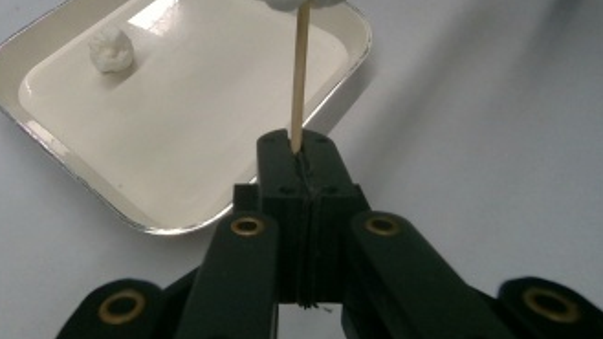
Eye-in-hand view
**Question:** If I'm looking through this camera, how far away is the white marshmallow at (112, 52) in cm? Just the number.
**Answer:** 19.4

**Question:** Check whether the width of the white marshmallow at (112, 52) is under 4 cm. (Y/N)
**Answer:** Y

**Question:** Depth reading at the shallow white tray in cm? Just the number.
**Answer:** 18.8

